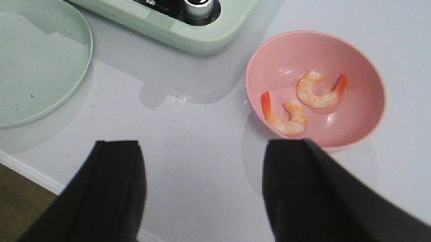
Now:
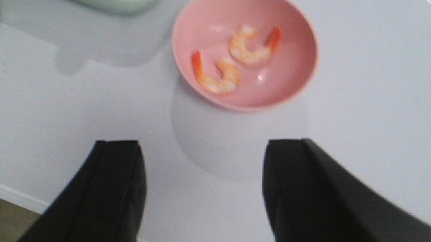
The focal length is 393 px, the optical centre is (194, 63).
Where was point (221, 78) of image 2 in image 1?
[289, 120]
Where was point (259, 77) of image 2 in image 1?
[327, 121]
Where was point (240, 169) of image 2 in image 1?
hidden
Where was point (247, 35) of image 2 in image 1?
[315, 80]
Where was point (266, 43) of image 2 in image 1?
[333, 89]
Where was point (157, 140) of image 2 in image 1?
[226, 173]
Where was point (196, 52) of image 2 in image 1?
[266, 93]
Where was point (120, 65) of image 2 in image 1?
[195, 101]
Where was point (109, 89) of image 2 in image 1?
[184, 122]
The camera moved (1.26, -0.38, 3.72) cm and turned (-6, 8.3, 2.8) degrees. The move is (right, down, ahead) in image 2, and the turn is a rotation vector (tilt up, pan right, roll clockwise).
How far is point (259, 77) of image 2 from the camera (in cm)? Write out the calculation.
Match in image 1: (327, 121)
Lens distortion: small
Corrected for the turn = (327, 121) rotated by (6, -8.3, -2.8) degrees = (267, 73)
Disparity in x = 267 - 259 = 8 px, too small to triangulate
Depth ≈ 39.5 cm
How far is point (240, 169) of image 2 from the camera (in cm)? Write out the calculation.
Match in image 1: hidden, so can't triangulate
Depth ≈ 36.2 cm
